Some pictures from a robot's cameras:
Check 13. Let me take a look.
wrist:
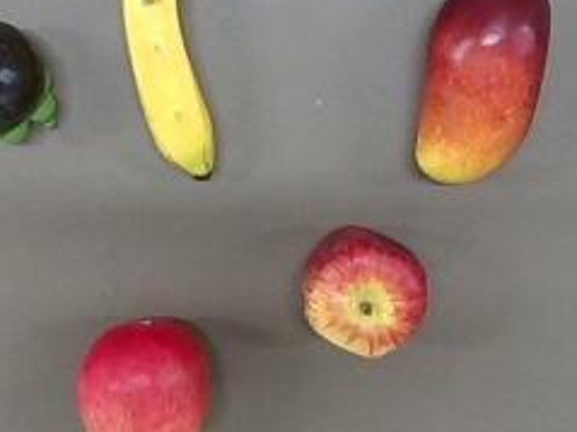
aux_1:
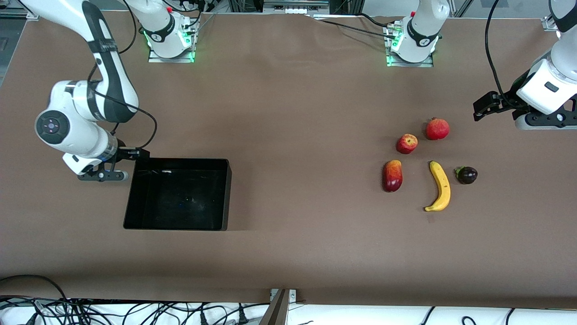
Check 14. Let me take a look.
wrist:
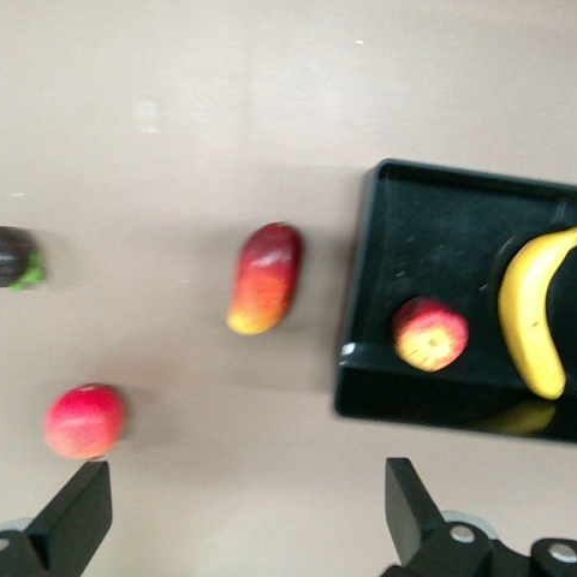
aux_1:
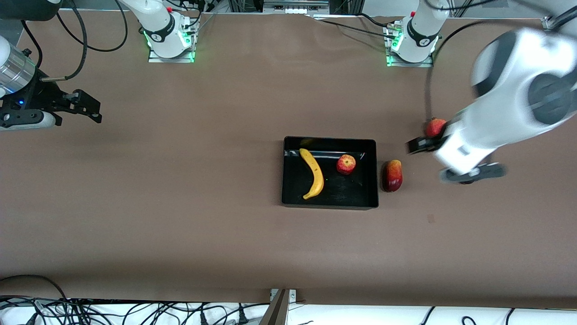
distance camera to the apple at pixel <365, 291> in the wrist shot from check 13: 51cm
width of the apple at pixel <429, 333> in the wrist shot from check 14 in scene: 8cm
